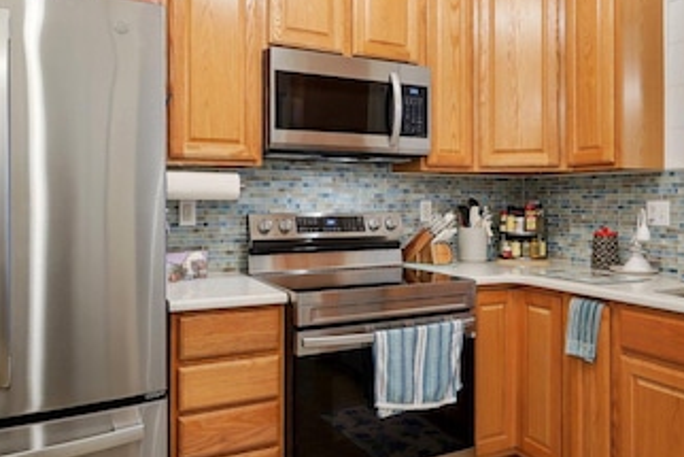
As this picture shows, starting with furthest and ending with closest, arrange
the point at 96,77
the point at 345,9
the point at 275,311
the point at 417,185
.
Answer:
the point at 417,185 → the point at 345,9 → the point at 275,311 → the point at 96,77

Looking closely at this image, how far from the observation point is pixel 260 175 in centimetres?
262

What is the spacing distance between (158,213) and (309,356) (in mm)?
723

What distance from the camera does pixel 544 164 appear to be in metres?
2.65

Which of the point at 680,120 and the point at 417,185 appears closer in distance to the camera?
the point at 680,120

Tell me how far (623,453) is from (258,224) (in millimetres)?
1669

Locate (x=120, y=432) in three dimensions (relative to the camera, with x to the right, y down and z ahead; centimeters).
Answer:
(-58, 53, 159)

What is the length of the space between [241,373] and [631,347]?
1.35 m

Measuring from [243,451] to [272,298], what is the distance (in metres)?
0.52

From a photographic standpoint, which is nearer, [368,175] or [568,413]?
[568,413]

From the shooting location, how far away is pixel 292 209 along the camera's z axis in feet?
8.80

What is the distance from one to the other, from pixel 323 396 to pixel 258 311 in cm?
37

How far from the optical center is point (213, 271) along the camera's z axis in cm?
253

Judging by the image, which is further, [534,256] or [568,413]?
[534,256]

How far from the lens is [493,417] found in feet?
8.09

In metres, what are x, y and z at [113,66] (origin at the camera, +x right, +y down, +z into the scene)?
(-0.61, -0.44, 1.54)

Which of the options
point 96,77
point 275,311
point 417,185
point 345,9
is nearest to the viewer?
point 96,77

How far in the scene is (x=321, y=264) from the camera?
2.67 meters

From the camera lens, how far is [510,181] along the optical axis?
3.22 m

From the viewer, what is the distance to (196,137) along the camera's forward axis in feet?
7.20

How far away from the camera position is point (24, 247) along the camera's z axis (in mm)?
1459

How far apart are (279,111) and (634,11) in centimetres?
158

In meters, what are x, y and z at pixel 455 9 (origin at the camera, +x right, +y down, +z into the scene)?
(0.55, -1.06, 2.67)
